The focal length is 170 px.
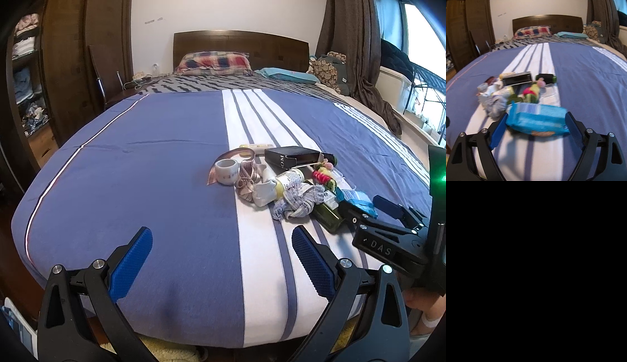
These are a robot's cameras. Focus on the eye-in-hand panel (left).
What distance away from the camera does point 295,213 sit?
0.19 metres

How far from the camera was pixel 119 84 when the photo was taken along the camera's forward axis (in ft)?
4.22

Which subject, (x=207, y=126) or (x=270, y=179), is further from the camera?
(x=207, y=126)

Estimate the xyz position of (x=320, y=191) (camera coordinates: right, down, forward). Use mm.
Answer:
(118, 14, 186)

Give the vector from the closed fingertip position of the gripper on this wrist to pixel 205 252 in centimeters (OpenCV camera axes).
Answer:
(-1.9, 4.2, 4.0)

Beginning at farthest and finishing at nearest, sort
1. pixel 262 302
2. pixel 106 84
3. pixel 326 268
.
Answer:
pixel 106 84 → pixel 262 302 → pixel 326 268

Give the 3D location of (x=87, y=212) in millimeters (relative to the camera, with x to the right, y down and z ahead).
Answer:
(-208, 50, 198)

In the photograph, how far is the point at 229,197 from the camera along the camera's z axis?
0.23 meters

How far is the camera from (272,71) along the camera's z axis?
1.25m

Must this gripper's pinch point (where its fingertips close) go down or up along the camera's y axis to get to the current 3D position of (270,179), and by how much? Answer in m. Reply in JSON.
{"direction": "up", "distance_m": 0.035}

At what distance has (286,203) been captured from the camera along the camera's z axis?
7.63 inches

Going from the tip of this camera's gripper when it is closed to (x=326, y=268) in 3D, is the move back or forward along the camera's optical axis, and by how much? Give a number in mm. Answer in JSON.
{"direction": "back", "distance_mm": 67}

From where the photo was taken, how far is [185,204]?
221mm

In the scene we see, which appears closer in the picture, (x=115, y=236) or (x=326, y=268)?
(x=326, y=268)

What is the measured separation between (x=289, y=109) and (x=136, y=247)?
61.1 centimetres

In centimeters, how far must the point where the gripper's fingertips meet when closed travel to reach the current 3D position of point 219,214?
7.9

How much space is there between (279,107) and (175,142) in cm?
39.8

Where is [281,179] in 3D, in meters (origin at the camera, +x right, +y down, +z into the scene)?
(0.076, 0.000, 0.219)

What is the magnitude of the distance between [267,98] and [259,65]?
1204mm

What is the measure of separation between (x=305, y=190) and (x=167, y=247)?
172 mm

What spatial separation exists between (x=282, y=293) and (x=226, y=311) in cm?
5.7

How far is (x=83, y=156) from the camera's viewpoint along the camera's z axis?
30.9 centimetres

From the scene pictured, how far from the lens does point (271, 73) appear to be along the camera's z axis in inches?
48.86

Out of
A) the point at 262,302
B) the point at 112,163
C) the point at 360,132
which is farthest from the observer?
the point at 360,132

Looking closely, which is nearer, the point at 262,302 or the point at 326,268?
the point at 326,268

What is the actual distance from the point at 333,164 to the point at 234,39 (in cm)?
177.1

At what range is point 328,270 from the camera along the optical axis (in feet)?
0.20
